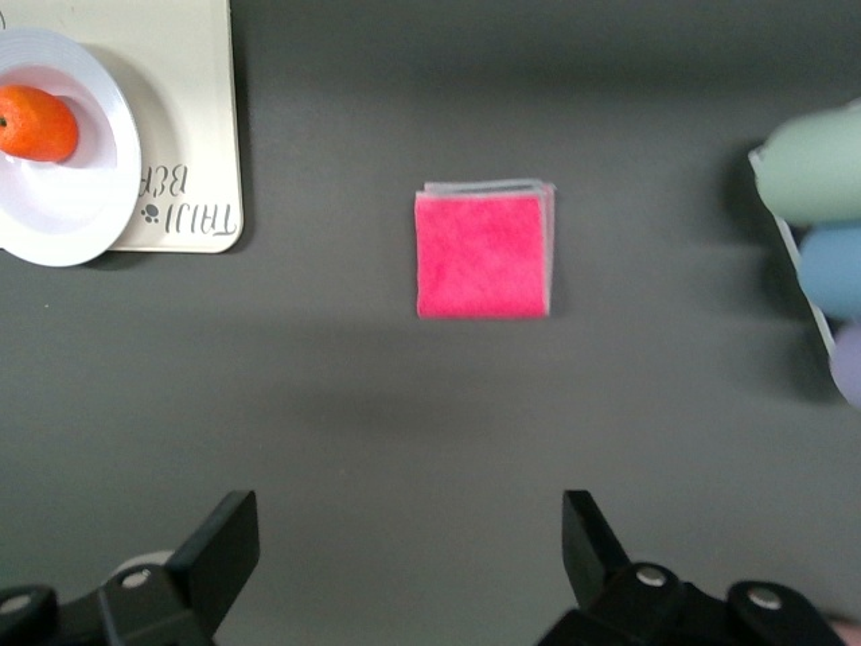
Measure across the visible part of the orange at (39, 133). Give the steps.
Actual size ≈ 6.5 cm
Endpoints: (39, 89), (39, 160)
Size in pixels = 160 - 89 = 71 px
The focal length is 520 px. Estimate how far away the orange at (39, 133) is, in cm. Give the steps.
Distance from the camera = focal length * actual size / size in pixels = 520 * 6.5 / 71 = 47.6 cm
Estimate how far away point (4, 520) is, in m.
0.650
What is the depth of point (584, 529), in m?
0.125
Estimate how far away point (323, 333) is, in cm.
52.8
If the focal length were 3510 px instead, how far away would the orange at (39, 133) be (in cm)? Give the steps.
Distance from the camera = focal length * actual size / size in pixels = 3510 * 6.5 / 71 = 321.3 cm
